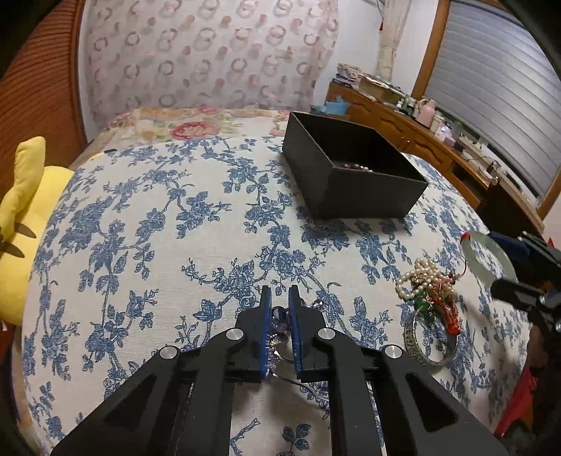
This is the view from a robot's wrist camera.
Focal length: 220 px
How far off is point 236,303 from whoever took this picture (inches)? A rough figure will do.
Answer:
5 inches
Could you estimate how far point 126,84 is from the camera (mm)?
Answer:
1145 millimeters
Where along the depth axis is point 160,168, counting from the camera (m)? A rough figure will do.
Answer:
0.21 meters
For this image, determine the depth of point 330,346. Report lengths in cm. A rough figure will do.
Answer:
7 centimeters
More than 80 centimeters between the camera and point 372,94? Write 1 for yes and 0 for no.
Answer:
1
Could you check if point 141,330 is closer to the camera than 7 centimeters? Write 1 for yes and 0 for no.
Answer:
0
